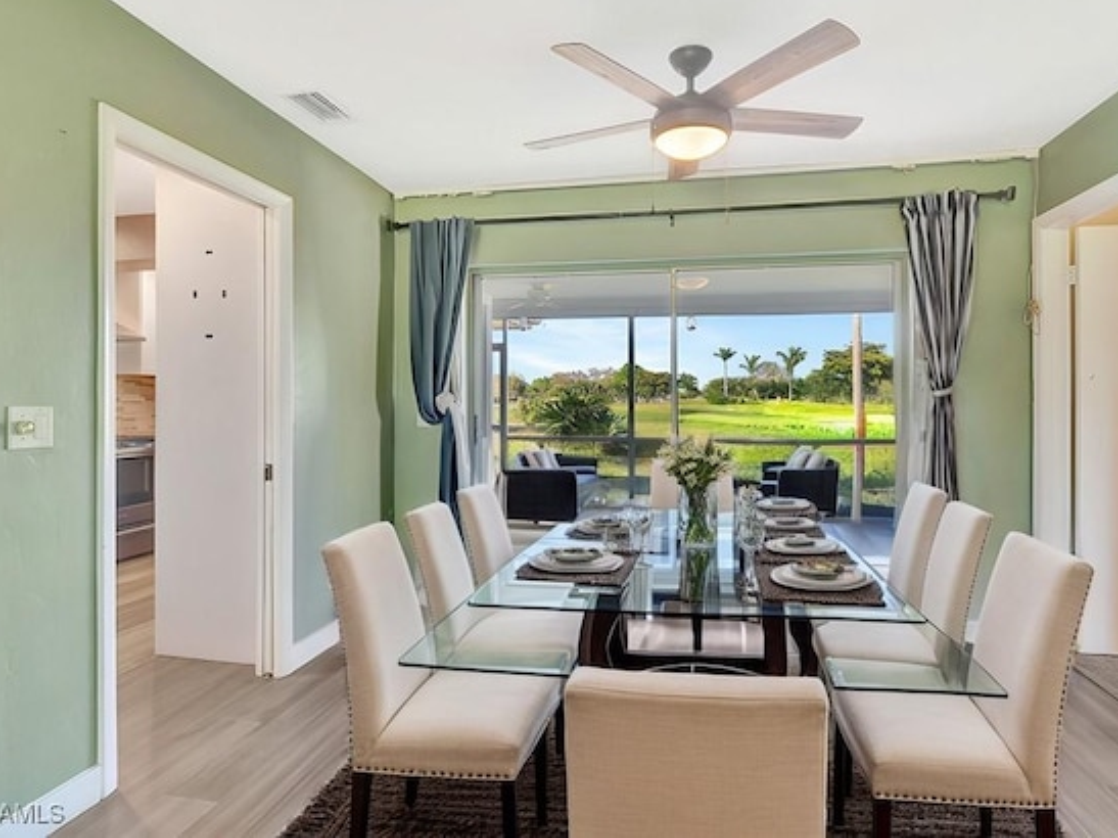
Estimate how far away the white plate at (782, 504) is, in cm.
342.8
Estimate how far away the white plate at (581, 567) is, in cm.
234.0
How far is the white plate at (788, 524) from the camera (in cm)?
305.5
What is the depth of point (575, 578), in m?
2.273
